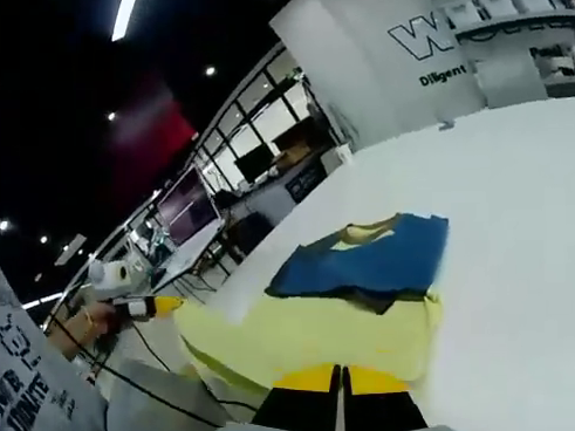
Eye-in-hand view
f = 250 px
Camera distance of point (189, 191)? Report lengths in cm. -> Somewhere near 92.5 cm.
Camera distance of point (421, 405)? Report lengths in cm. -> Somewhere near 14.2 cm.
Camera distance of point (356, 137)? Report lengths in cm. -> Somewhere near 274.5 cm.
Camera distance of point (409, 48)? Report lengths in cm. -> Somewhere near 196.0 cm.
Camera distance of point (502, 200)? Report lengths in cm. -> Somewhere near 28.4 cm.
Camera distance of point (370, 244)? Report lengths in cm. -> Somewhere near 40.2 cm.
